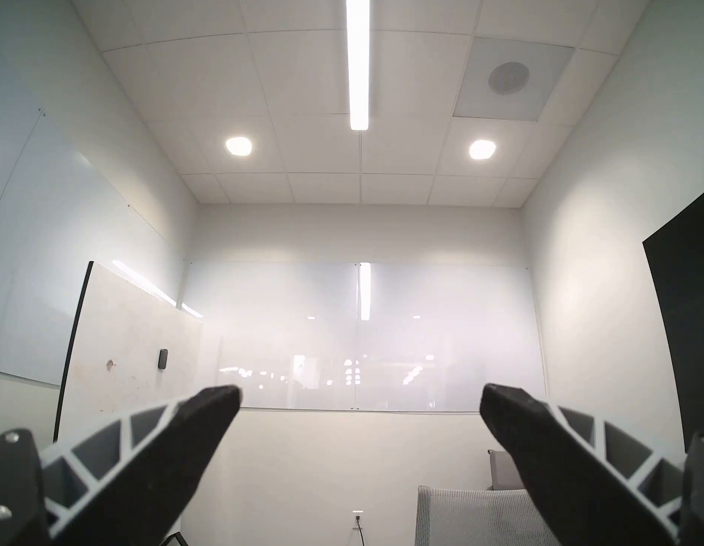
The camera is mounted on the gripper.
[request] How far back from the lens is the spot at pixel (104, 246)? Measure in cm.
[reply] 214.5
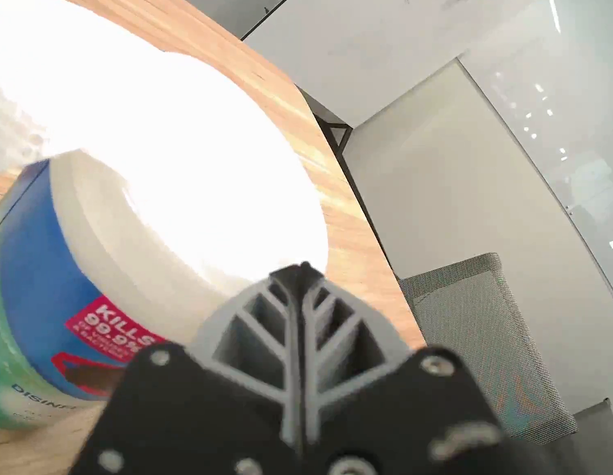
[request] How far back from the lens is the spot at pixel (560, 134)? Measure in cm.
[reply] 224.9
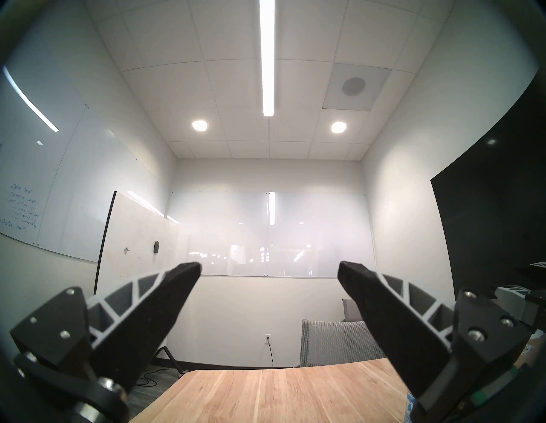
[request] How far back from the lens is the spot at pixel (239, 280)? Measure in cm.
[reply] 273.3
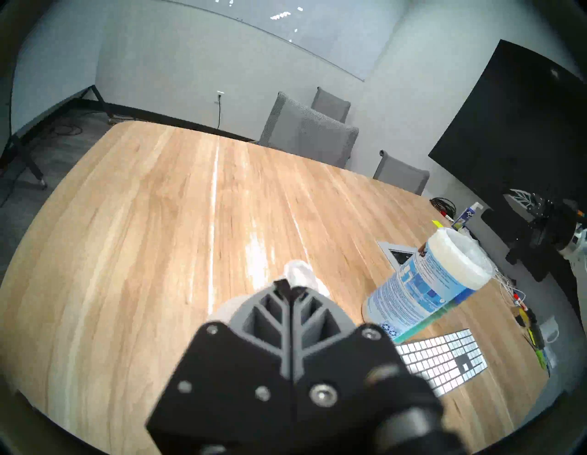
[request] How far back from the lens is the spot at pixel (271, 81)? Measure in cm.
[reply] 224.7
